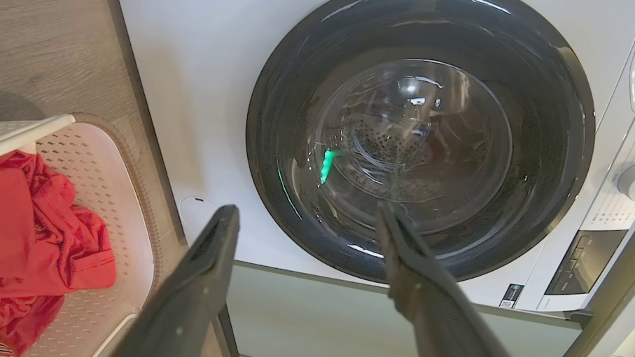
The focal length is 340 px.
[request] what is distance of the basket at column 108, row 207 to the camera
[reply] Around 458 millimeters.
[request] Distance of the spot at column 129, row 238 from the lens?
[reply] It's about 479 millimeters away.
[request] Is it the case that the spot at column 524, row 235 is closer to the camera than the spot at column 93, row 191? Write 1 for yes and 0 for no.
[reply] 0
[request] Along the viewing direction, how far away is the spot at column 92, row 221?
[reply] Its depth is about 460 millimeters.
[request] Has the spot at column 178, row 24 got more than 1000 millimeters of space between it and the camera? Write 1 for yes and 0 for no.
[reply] 0
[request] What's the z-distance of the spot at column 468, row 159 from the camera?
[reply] Maybe 513 millimeters.
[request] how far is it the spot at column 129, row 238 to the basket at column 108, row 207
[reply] Around 52 millimeters.
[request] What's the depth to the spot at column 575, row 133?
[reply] Roughly 412 millimeters.
